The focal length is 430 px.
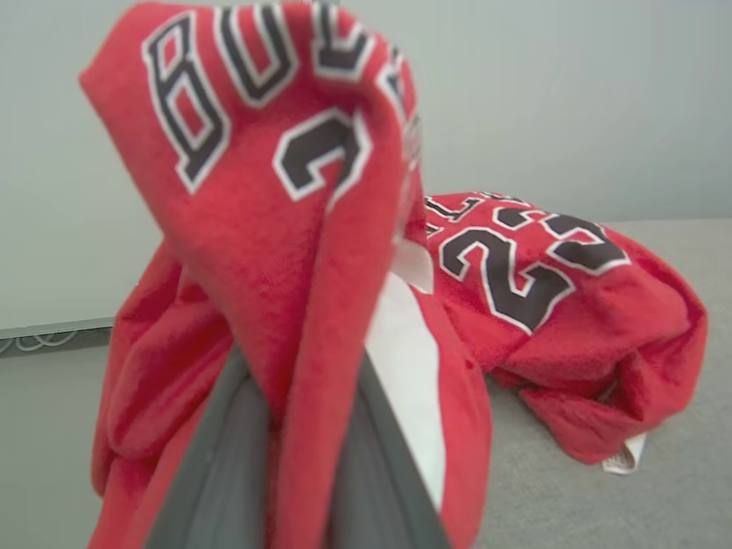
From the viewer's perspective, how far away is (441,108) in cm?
68.5

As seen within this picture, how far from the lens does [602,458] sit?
9.53 inches

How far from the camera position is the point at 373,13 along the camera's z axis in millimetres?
563

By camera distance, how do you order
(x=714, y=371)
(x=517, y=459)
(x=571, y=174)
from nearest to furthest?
(x=517, y=459) < (x=714, y=371) < (x=571, y=174)

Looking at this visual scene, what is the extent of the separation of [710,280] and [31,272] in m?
0.83

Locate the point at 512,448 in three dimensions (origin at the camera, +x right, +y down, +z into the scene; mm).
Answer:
(79, 95, 248)

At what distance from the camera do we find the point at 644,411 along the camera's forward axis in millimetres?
225

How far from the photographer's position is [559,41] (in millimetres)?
690

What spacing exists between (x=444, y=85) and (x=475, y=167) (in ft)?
0.55

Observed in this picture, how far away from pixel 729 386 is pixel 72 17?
27.41 inches

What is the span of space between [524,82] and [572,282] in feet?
1.89

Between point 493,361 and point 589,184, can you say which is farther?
point 589,184

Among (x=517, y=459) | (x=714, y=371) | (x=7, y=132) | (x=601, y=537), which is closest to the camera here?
(x=601, y=537)

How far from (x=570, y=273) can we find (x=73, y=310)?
71.1cm

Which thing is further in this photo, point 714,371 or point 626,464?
point 714,371

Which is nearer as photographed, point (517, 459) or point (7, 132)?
point (517, 459)

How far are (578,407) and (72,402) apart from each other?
700 millimetres

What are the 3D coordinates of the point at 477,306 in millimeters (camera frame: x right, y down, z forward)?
(64, 18, 261)

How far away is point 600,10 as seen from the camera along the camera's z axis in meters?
0.68

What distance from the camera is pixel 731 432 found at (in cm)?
27.1

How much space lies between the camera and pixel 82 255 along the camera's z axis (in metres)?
0.60

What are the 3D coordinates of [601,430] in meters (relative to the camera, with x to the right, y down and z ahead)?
(0.118, 0.079, 0.235)

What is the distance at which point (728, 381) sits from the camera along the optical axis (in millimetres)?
307
